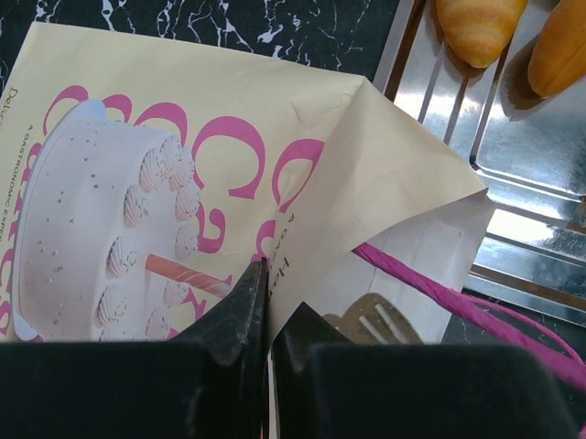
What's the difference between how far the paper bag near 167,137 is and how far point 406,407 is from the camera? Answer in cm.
Approx. 12.8 centimetres
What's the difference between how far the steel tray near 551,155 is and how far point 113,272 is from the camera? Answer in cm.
Approx. 13.8 centimetres
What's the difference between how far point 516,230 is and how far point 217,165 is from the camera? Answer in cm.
Approx. 13.6 centimetres
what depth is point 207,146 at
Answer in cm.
Approx. 15.6 centimetres
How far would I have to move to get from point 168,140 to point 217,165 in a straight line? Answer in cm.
Approx. 2.5 centimetres
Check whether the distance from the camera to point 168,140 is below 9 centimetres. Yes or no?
No
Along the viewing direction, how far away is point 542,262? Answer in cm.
Approx. 28.5 centimetres
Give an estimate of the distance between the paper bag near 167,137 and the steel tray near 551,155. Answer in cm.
Approx. 27.4 centimetres
